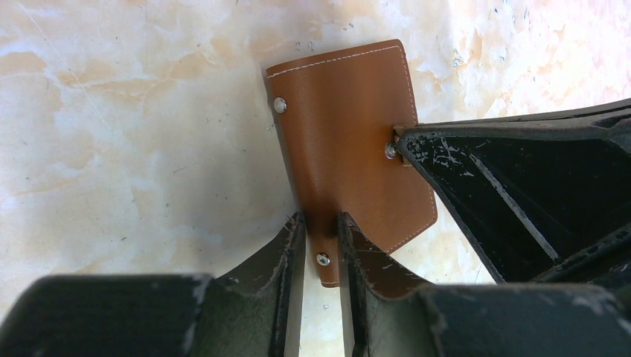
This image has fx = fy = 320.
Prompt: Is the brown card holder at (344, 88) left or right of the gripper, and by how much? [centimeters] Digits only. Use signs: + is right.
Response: +1.1

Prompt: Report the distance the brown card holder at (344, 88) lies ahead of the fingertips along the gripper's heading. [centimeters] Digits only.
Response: 4.7

